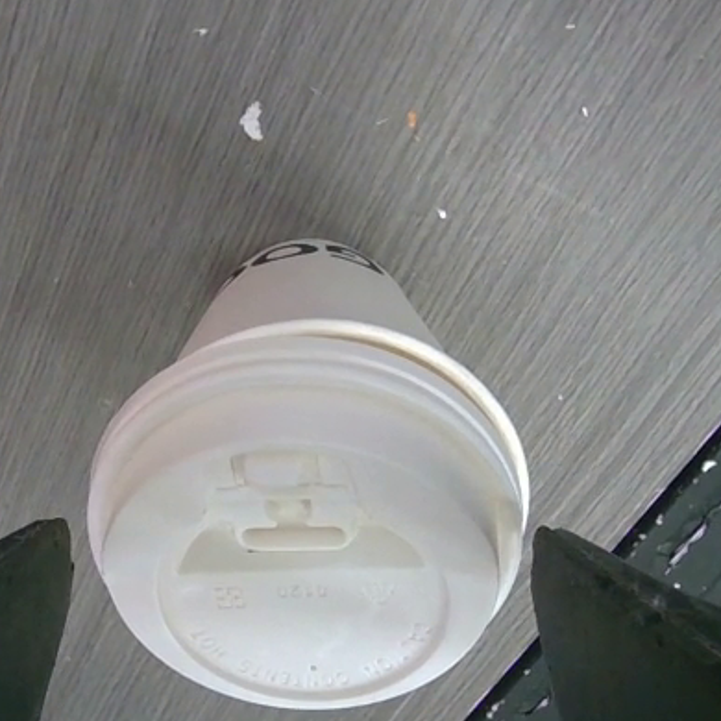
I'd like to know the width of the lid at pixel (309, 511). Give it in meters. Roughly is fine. approximately 0.08 m
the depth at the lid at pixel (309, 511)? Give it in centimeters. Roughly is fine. approximately 14 cm
